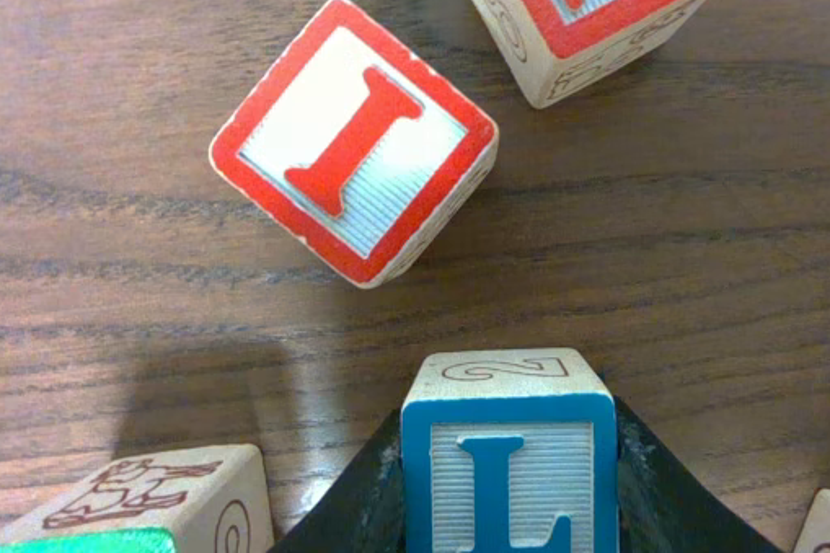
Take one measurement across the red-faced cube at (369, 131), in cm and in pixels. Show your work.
Actual size: about 2.9 cm
Edges: (289, 229), (425, 64)
Size in pixels = sqrt((425 - 289)^2 + (229 - 64)^2) = 214 px
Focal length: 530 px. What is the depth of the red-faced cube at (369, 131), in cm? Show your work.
Distance from the camera = focal length * actual size / size in pixels = 530 * 2.9 / 214 = 7.2 cm
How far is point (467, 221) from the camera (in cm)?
10.4
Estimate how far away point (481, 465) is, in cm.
7.4
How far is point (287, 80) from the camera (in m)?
0.072
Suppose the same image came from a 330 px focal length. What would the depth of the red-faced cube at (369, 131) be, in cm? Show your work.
Distance from the camera = focal length * actual size / size in pixels = 330 * 2.9 / 214 = 4.5 cm
